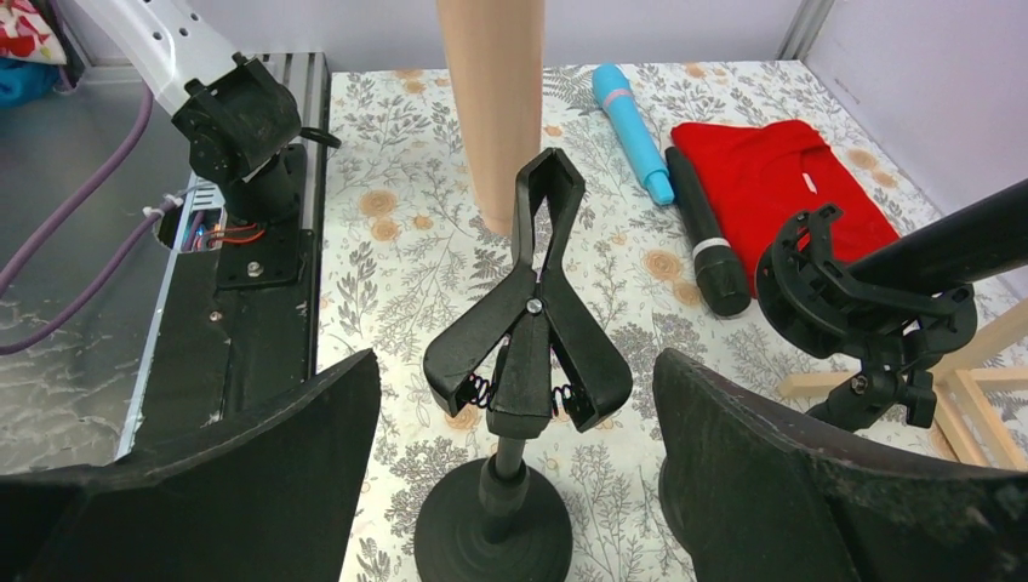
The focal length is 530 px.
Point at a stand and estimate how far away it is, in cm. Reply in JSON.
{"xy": [501, 538], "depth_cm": 34.8}
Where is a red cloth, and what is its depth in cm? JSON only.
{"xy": [750, 160], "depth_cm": 60.7}
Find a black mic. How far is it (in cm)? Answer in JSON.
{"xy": [723, 284], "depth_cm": 47.3}
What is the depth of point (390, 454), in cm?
39.6
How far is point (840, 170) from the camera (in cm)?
61.4
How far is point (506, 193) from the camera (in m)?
0.223
